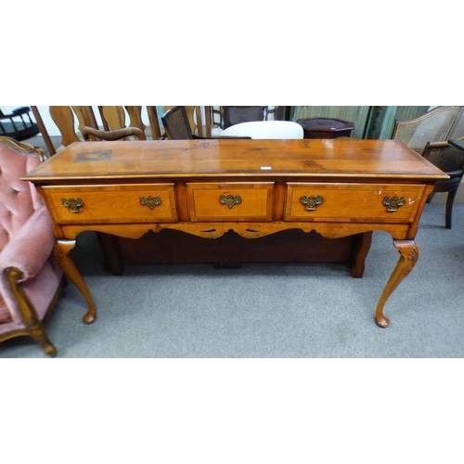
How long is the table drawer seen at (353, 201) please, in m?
0.565 metres.

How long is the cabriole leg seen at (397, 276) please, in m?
0.419 metres.

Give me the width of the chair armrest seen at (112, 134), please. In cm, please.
5.0 centimetres.

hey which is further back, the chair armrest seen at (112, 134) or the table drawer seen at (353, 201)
The chair armrest.

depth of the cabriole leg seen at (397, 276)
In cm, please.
165.6 centimetres.

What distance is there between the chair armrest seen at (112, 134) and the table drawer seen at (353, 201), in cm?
143.9 centimetres.

